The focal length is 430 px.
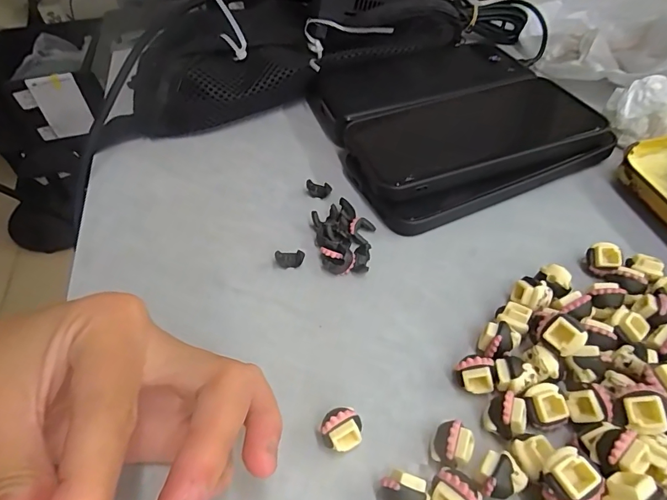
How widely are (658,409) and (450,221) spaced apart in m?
0.131

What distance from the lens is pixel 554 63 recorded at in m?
0.355

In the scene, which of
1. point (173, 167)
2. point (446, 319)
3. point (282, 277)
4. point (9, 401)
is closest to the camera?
point (9, 401)

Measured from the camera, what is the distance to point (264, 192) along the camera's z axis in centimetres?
28.2

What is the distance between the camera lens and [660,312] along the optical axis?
18.9 cm

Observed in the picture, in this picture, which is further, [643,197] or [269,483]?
[643,197]

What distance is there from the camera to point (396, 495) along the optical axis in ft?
0.485

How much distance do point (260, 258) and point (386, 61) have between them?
0.637ft

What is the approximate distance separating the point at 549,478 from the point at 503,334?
0.190 feet

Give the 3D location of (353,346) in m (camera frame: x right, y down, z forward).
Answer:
(0.009, 0.045, 0.202)

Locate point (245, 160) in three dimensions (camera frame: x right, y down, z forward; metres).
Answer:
(-0.063, -0.065, 0.312)

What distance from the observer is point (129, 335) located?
0.465 ft

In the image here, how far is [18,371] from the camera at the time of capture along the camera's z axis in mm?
134

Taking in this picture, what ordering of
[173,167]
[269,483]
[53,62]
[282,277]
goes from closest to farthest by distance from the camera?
[269,483]
[282,277]
[173,167]
[53,62]

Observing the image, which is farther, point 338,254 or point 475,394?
point 338,254

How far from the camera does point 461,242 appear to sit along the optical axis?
0.795 ft

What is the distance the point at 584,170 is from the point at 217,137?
25.7 centimetres

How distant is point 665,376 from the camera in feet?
0.527

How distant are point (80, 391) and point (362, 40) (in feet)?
1.054

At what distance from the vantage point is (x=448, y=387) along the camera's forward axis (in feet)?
0.611

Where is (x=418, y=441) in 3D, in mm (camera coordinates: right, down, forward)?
(34, 76, 171)

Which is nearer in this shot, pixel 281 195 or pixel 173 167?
pixel 281 195

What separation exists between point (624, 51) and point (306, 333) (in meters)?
0.332
